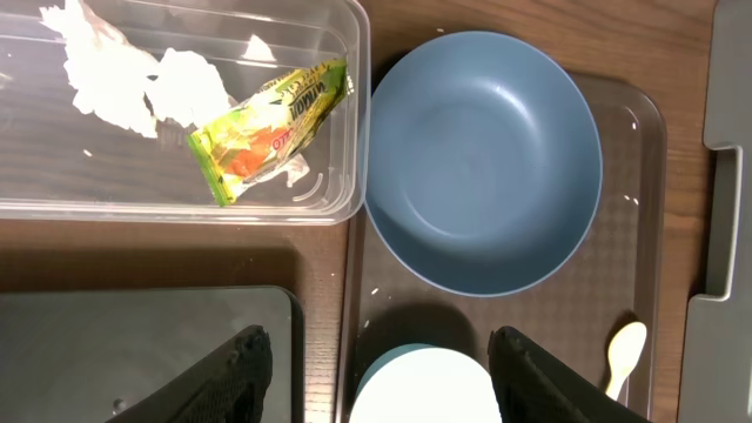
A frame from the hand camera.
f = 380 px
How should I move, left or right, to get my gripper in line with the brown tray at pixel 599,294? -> right
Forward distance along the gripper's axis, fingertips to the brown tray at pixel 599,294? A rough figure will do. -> approx. 22 cm
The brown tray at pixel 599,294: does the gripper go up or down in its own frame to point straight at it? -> down
